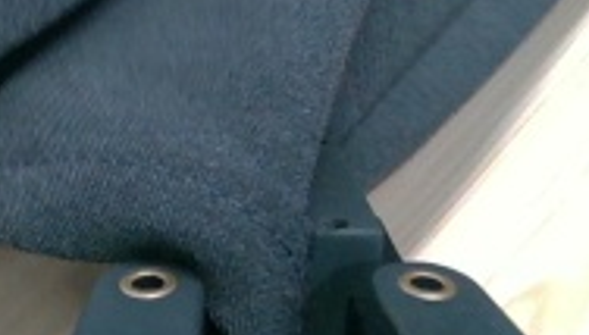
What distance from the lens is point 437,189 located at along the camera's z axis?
0.203m

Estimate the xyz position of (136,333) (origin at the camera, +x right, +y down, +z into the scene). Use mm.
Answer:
(-16, 17, 68)

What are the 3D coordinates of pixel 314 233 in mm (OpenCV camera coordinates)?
(2, 9, 90)

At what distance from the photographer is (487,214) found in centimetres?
20.2

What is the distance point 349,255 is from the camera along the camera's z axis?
9.0cm

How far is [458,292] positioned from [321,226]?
0.065 feet

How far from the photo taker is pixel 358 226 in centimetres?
9.1

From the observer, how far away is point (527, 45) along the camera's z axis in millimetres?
242

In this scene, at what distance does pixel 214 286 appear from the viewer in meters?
0.085

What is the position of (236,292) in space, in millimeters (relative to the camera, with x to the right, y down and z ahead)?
(-7, 16, 85)

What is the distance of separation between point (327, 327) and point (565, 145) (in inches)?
6.11

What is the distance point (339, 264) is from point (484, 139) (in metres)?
0.138

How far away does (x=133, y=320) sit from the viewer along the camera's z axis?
7.0cm

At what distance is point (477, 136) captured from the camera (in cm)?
21.7

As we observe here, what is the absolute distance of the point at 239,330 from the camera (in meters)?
0.085
